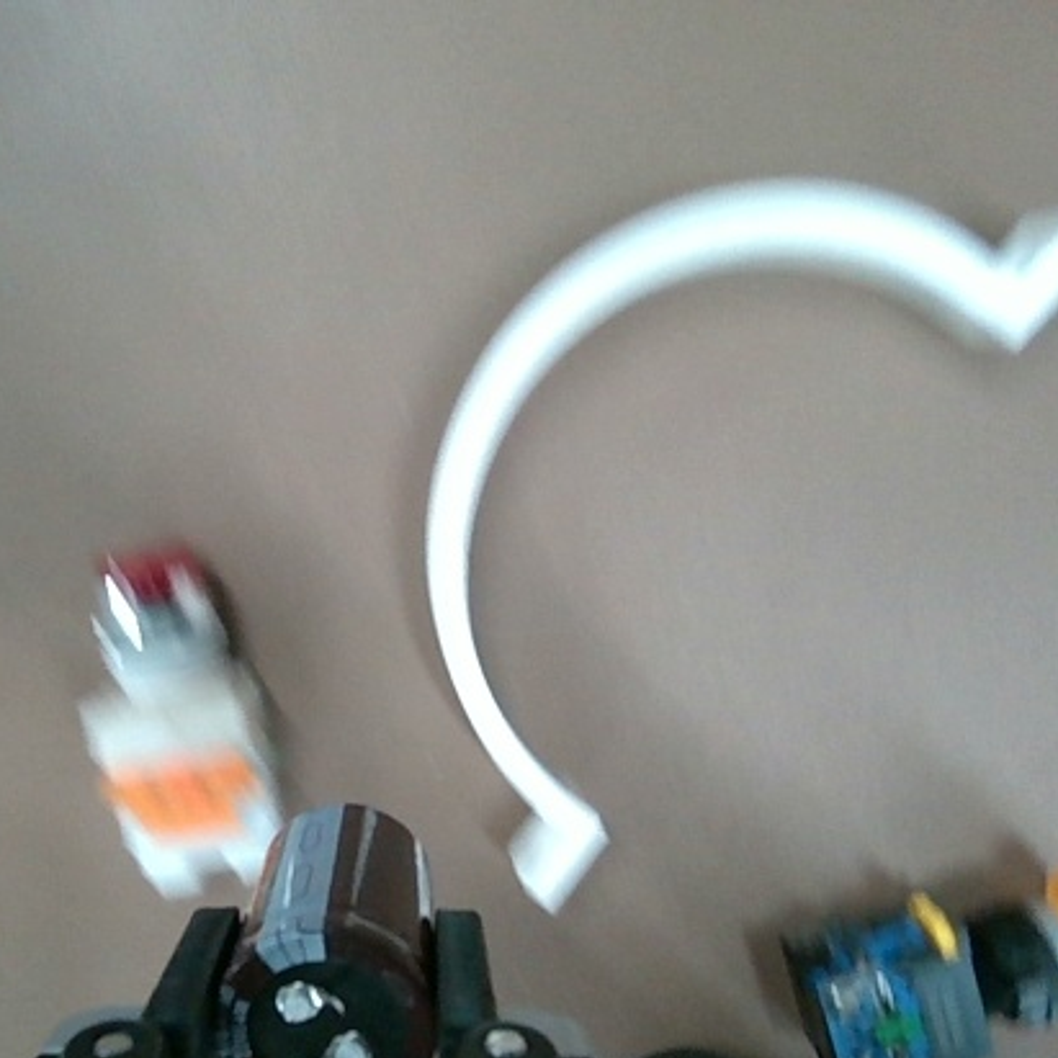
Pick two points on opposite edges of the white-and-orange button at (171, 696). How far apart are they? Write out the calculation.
Real span: about 7.8 cm
Edge pixels: (134, 558), (219, 871)
Apparent span = sqrt((219 - 134)^2 + (871 - 558)^2) = 324 px
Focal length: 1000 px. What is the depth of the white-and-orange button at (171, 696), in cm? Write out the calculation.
Depth = focal length * real span / apparent span = 1000 * 7.8 / 324 = 24.1 cm
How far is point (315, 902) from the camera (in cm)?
13.7
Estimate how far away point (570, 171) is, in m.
0.237
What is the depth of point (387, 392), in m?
0.246
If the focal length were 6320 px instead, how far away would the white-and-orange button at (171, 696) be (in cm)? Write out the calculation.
Depth = focal length * real span / apparent span = 6320 * 7.8 / 324 = 152.1 cm
